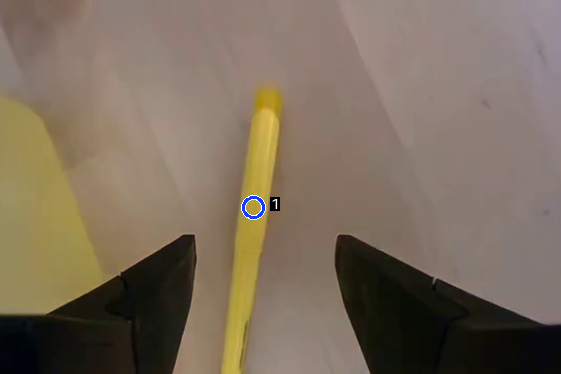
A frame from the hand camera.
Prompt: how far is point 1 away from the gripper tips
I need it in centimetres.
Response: 2.7 cm.

